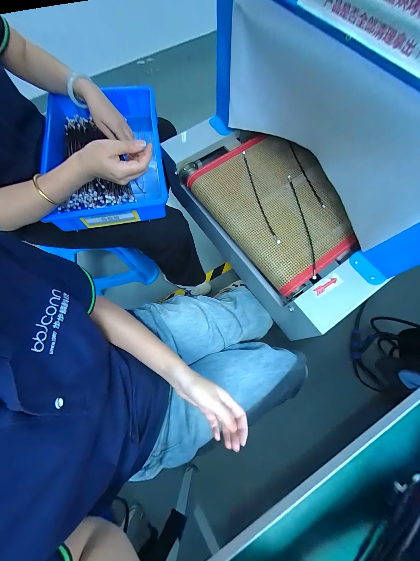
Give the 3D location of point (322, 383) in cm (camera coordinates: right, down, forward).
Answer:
(51.8, 47.5, 100.6)

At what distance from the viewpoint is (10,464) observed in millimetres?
188

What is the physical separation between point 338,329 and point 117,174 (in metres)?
1.095

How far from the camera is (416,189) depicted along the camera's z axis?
0.354 m

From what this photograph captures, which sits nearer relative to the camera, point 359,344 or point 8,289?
point 8,289

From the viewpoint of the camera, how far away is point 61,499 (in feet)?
0.709

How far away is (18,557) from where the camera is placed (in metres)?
0.172

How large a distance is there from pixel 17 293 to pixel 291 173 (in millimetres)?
610

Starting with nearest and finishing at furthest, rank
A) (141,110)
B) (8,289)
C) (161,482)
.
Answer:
(8,289) → (141,110) → (161,482)

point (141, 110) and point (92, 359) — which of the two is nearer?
point (92, 359)

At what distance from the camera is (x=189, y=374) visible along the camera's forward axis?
340 millimetres

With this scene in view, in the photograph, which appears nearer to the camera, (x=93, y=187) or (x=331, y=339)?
(x=93, y=187)

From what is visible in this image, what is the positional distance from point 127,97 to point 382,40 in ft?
2.213

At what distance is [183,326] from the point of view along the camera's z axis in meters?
0.518

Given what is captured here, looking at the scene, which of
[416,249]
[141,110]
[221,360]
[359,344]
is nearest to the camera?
[416,249]

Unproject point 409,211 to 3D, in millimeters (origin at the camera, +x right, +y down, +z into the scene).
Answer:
(337, -116, 369)

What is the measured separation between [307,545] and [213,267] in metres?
0.950

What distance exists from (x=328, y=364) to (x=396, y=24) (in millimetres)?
1108

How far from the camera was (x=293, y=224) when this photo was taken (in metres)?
0.526

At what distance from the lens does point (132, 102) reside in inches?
27.19

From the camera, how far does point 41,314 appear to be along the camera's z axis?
25.8 cm

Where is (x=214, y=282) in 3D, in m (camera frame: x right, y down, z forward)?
(0.024, 0.010, 1.098)
